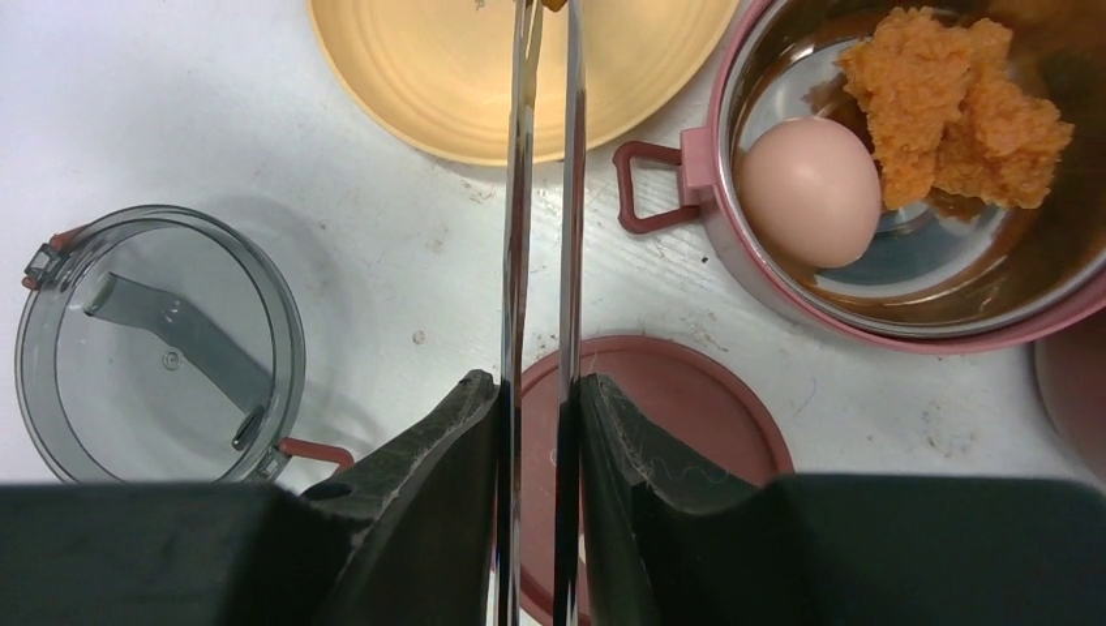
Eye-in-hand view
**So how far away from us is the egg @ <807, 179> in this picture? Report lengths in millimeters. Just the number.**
204

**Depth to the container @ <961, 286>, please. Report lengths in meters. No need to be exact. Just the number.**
0.22

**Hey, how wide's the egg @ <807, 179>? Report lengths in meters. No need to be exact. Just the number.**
0.05

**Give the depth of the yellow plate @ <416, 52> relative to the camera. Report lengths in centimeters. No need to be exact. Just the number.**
27

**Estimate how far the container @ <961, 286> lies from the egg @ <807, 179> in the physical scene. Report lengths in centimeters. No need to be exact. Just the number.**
8

